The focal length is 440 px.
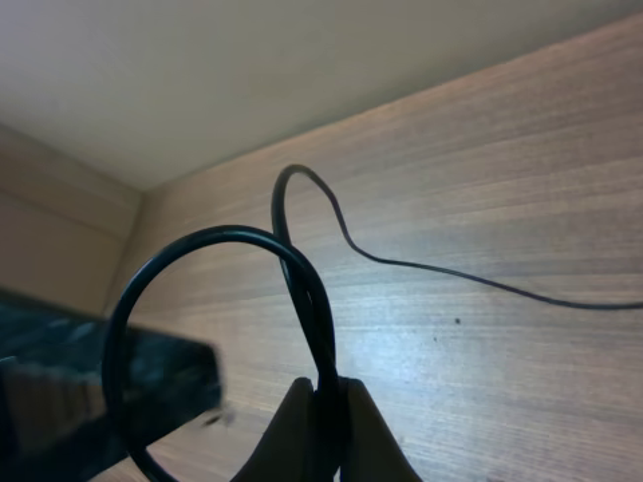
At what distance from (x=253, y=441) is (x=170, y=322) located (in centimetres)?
28.5

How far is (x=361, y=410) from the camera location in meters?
0.07

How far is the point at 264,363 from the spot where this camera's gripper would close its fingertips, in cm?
44.1

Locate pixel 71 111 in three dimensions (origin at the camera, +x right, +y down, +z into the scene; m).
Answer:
(-0.406, -0.211, 0.709)

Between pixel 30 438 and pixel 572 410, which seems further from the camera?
pixel 572 410

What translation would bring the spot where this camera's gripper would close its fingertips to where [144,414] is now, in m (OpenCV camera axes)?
(-0.043, 0.006, 0.007)

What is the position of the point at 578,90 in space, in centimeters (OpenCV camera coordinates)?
(22.5, -13.2, 37.2)

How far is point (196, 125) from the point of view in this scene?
2.234 feet

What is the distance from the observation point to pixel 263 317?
549 millimetres

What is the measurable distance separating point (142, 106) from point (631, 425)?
0.69m

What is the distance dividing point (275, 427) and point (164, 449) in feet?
2.01

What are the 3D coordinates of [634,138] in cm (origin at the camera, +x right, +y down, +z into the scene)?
(24.2, -7.9, 32.8)

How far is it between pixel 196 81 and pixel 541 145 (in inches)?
17.02

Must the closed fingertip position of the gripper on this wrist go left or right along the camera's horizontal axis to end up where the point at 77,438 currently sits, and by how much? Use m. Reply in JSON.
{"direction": "left", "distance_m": 0.059}

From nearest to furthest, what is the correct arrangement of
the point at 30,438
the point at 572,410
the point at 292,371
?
the point at 30,438, the point at 572,410, the point at 292,371

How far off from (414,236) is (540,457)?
0.710 ft

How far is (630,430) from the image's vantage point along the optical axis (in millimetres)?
268

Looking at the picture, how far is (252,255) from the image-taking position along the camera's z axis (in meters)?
0.61

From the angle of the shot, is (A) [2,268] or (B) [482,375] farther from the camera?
(A) [2,268]

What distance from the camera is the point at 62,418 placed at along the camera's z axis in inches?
4.00

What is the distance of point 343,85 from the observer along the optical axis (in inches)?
21.05

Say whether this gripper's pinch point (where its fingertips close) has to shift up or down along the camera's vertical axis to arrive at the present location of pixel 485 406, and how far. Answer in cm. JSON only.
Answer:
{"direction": "down", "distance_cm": 9.3}

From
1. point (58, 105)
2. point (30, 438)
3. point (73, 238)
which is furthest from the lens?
point (73, 238)

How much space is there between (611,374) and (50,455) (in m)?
0.32

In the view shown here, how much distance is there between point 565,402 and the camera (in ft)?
0.97

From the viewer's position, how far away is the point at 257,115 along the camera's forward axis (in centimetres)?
62.8

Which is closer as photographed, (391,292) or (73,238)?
(391,292)
